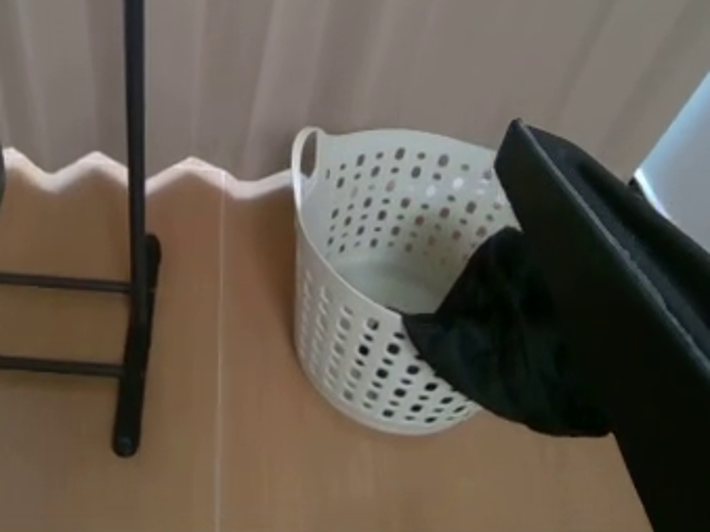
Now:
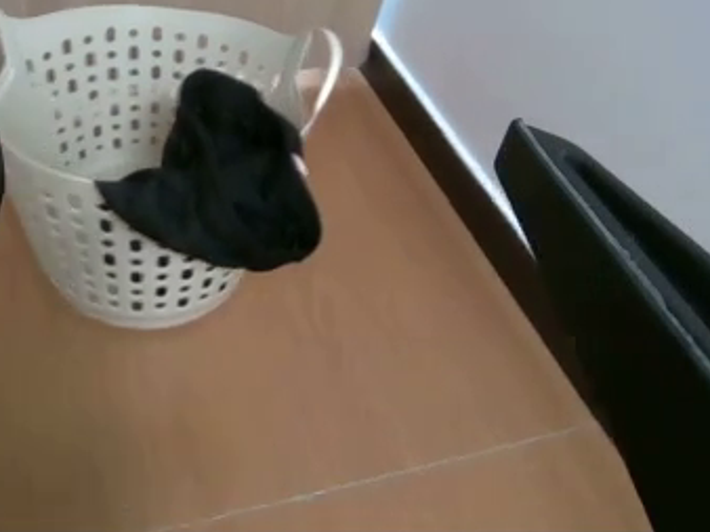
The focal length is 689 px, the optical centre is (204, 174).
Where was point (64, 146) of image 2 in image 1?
[330, 240]
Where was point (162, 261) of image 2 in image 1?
[432, 386]
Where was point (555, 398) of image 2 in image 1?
out of view
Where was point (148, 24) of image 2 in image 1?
[436, 150]
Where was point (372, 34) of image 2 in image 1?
[635, 174]
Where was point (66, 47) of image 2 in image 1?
[360, 160]
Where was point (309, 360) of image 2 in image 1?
[540, 500]
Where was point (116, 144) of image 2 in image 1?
[372, 243]
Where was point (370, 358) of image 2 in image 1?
[603, 514]
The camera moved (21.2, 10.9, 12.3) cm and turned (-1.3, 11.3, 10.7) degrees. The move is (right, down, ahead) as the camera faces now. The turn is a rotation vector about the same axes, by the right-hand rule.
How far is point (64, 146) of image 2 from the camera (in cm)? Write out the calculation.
Match in image 1: (330, 240)
Lens distortion: small
Without the rotation = (330, 240) rotated by (1.3, -11.3, -10.7) degrees = (202, 212)
Disparity in x = 202 - 64 = 138 px
Pixels from centre = 202 - 204 = -2 px
Depth = (focal length * move right - pixels from centre * move ahead) / disparity = (689 * 21.2 - (-2) * 12.3) / 138 = (14606.8 - (-24.6)) / 138 = 14631.4 / 138 = 106.0 cm
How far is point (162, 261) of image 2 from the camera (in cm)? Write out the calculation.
Match in image 1: (432, 386)
Lens distortion: small
Without the rotation = (432, 386) rotated by (1.3, -11.3, -10.7) degrees = (320, 328)
Disparity in x = 320 - 162 = 158 px
Pixels from centre = 320 - 204 = 116 px
Depth = (focal length * move right - pixels from centre * move ahead) / disparity = (689 * 21.2 - 116 * 12.3) / 158 = (14606.8 - 1426.8) / 158 = 13180 / 158 = 83.4 cm
